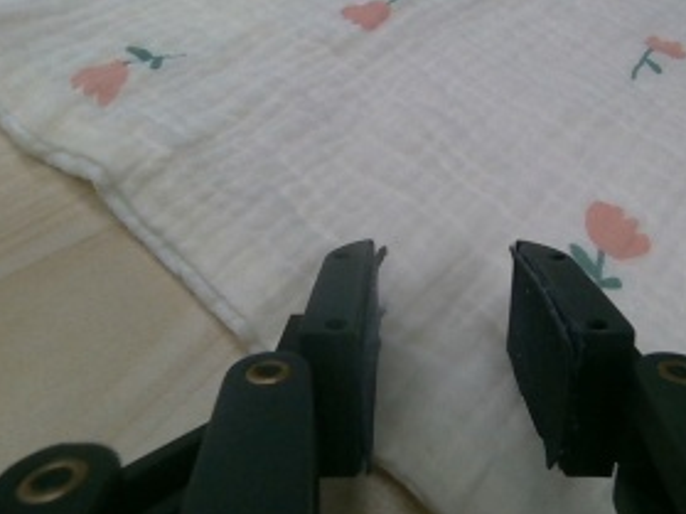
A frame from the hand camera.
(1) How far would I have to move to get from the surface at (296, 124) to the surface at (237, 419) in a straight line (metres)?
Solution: 0.088
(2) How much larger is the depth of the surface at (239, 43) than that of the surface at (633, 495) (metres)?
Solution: 0.090
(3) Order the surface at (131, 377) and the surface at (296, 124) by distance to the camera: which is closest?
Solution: surface at (131, 377)
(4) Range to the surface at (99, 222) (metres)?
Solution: 0.120
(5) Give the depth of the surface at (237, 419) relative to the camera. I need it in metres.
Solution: 0.062
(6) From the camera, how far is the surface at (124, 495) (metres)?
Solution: 0.060
